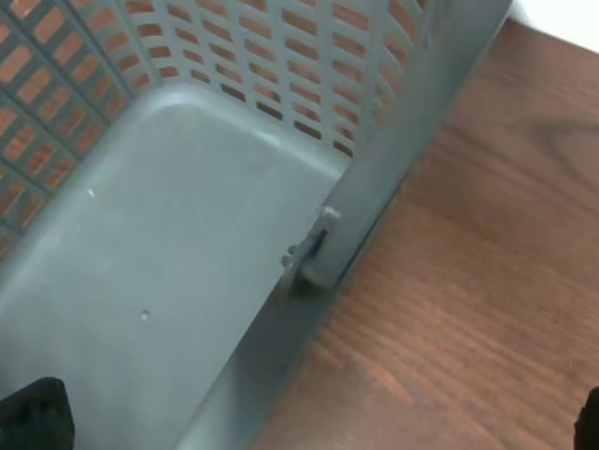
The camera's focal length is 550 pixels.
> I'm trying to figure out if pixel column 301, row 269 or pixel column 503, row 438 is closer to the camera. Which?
pixel column 301, row 269
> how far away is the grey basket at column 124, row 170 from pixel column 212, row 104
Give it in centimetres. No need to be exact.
around 9 centimeters
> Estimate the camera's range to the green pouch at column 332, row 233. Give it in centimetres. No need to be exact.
no green pouch in this image
